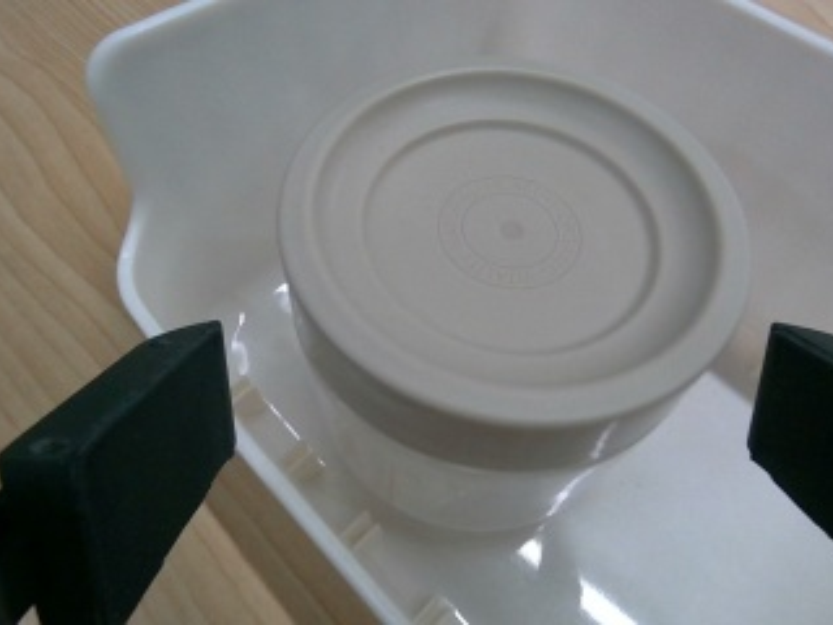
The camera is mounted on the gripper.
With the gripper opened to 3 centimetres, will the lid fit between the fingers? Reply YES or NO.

NO.

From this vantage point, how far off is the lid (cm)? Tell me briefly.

I'd say 9.9 centimetres.

